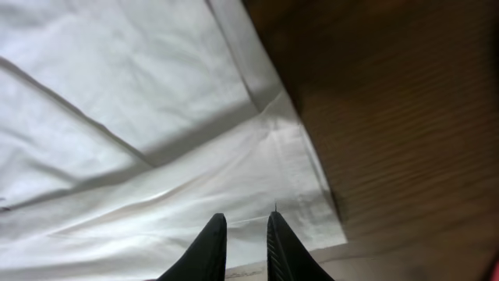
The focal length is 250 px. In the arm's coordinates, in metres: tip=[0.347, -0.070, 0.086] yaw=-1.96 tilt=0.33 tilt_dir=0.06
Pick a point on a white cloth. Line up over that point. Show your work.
White cloth: pixel (146, 147)
Going straight down, the gripper lands at: (266, 168)
Gap right in the picture ≈ -0.098 m
Gap up in the picture ≈ 0.013 m
Picture right, in the arm's axes = (cos(yaw), sin(yaw)) = (cos(-1.96), sin(-1.96)) = (-0.379, -0.925)
Picture up, in the arm's axes = (-sin(yaw), cos(yaw)) = (0.925, -0.379)
Move = gap right * picture right + gap up * picture up = -0.098 * (-0.379, -0.925) + 0.013 * (0.925, -0.379) = (0.049, 0.086) m
Target = tip + move = (0.347, -0.070) + (0.049, 0.086) = (0.396, 0.016) m
Distance to move = sqrt(0.049^2 + 0.086^2) = 0.099 m
Lined up to begin with (within 0.02 m)? 0.099 >= 0.02, so no
